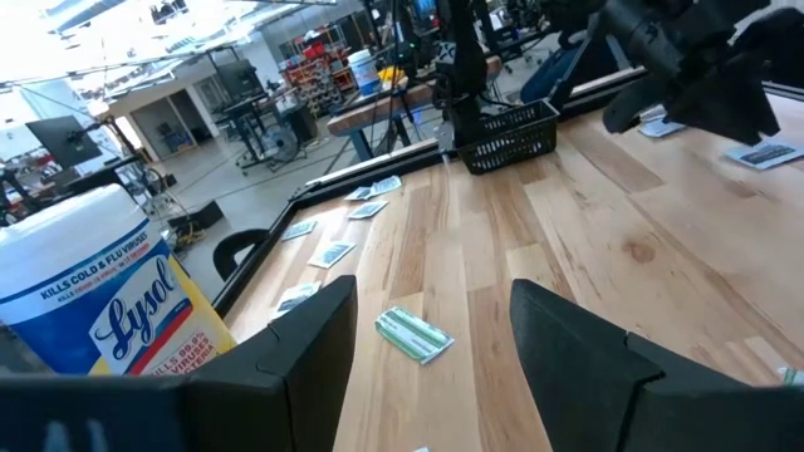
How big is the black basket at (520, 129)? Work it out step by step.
Actual size ~ 15.3 cm
Opposite edges: (459, 154), (556, 122)
Apparent size = sqrt((556 - 459)**2 + (154 - 122)**2) = 102 px
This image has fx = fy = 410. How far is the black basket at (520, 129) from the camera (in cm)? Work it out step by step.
Distance from the camera = focal length * actual size / apparent size = 410 * 15.3 / 102 = 61.5 cm
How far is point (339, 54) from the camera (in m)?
4.70
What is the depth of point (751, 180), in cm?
39.0
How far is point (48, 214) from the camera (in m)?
0.30
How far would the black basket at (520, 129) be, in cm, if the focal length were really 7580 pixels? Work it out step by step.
Distance from the camera = focal length * actual size / apparent size = 7580 * 15.3 / 102 = 1137.0 cm
